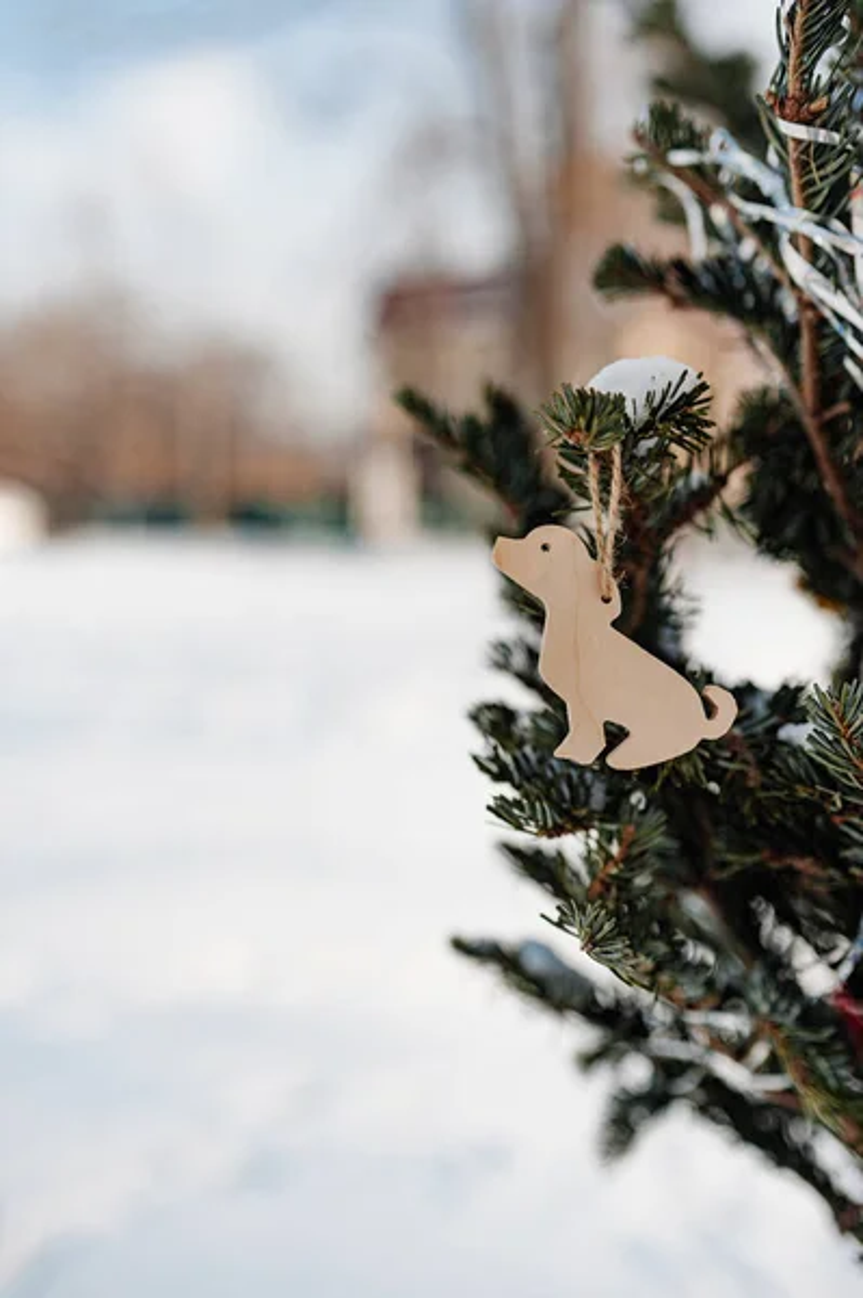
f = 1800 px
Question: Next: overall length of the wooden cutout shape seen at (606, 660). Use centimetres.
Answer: Roughly 8.1 centimetres.

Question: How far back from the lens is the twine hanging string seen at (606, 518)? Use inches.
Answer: The twine hanging string seen at (606, 518) sits about 20.6 inches away.

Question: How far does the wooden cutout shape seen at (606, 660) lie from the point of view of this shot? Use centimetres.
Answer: Maybe 52.2 centimetres.

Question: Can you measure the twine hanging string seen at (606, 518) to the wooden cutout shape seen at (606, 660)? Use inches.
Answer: Looks like 1.6 inches.

